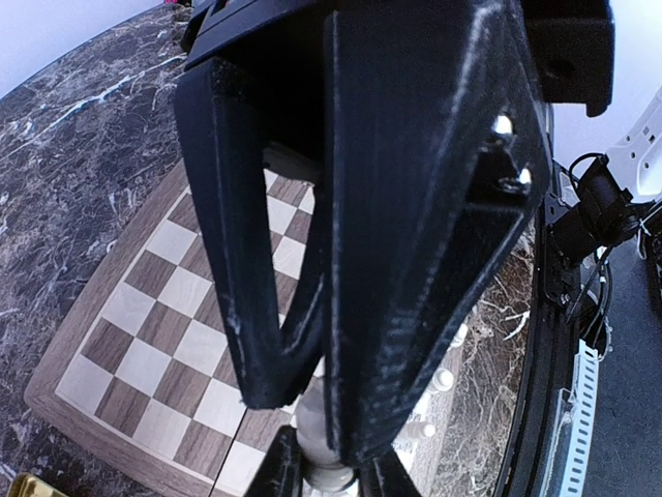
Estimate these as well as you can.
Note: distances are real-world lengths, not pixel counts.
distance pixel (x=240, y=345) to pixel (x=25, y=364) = 26 centimetres
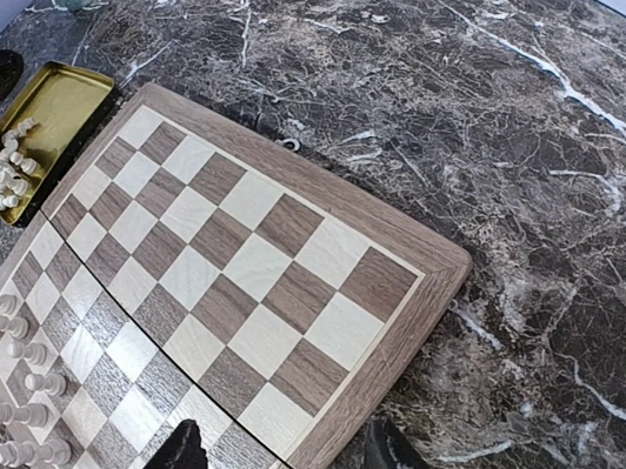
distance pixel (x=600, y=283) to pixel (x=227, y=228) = 23 centimetres
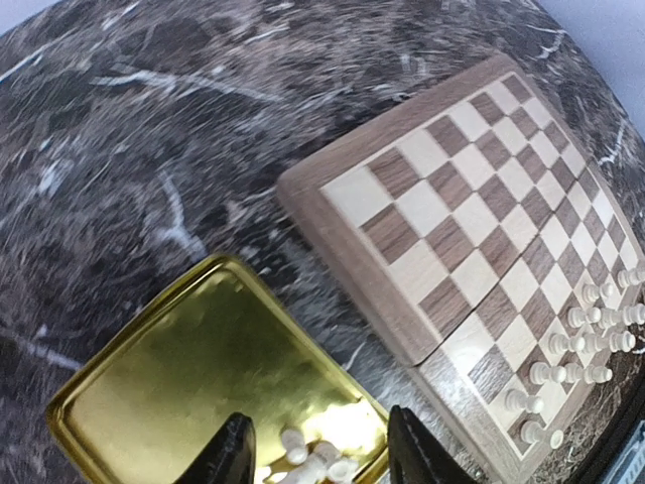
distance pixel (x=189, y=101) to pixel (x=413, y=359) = 24 centimetres
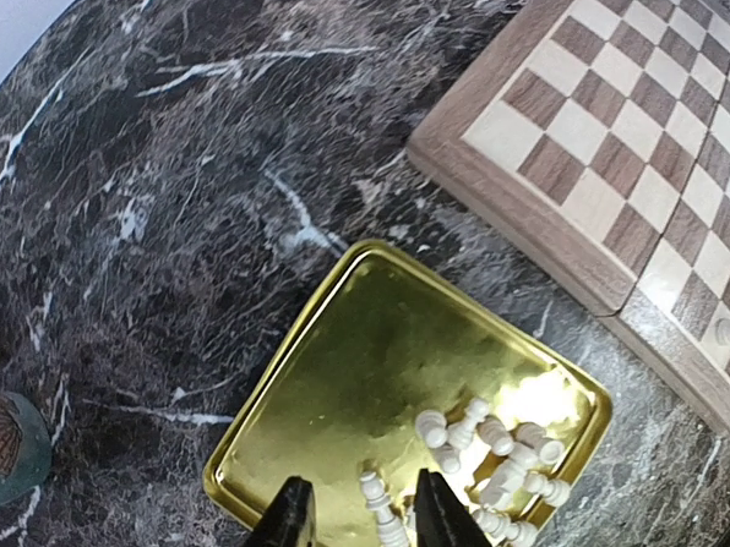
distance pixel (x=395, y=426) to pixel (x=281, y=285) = 10 centimetres
